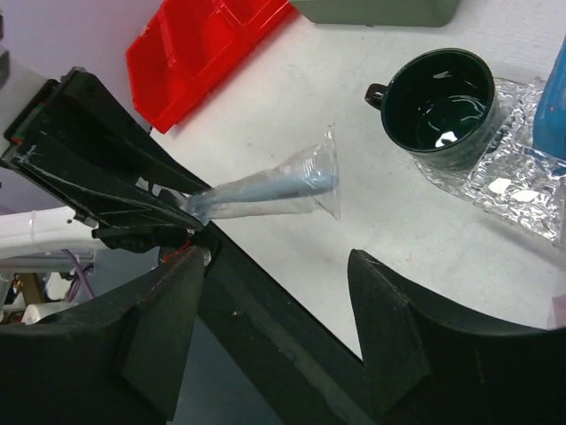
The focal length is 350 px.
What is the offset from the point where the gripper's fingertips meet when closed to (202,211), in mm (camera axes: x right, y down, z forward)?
(-55, -19, 105)

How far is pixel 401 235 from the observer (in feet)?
1.225

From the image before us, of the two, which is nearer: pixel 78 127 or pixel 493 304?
pixel 78 127

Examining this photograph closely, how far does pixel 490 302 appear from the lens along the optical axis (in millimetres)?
314

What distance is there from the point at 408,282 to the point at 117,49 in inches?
29.14

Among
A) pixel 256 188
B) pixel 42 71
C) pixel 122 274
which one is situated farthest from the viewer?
pixel 122 274

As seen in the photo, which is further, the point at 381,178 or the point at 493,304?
the point at 381,178

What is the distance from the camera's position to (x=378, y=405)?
10.4cm

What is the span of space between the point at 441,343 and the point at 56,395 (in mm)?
67

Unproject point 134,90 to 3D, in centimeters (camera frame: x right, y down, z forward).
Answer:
(-26.8, -22.0, 63.3)

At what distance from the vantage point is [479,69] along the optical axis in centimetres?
26.8

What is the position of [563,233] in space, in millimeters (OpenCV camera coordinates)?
(183, 14, 223)

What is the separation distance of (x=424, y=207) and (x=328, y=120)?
169mm

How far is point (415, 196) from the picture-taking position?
37.0cm

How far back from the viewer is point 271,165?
50.3cm

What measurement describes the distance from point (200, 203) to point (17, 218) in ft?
1.186

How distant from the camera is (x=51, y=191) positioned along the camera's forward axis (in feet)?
0.792

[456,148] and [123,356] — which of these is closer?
[123,356]

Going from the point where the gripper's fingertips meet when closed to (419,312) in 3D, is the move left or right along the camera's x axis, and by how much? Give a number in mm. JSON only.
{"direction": "right", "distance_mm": 35}

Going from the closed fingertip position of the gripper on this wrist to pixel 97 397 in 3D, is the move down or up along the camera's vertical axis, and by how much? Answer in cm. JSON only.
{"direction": "down", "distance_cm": 1.6}

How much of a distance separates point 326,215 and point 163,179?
8.78 inches

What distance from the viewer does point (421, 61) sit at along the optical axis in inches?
11.65

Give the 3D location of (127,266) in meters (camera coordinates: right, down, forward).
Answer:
(-0.316, 0.115, 0.714)

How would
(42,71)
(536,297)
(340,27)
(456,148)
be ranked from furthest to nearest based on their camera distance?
(42,71) → (340,27) → (536,297) → (456,148)

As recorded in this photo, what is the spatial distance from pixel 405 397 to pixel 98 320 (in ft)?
0.234

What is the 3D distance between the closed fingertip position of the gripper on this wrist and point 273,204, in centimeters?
5.8

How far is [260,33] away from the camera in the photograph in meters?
0.519
